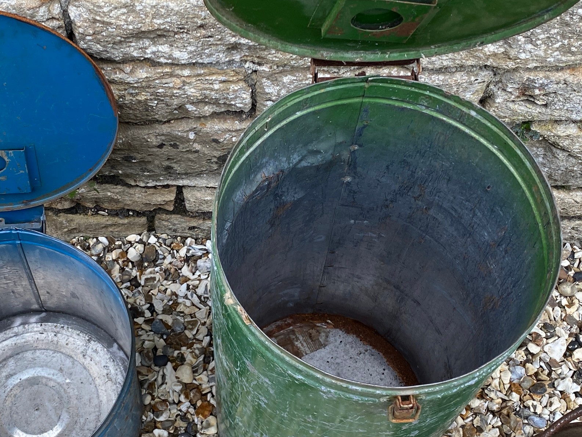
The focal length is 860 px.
Q1. Estimate the distance from the camera to the dry stone wall block seen at (161, 31).
A1. About 1.32 m

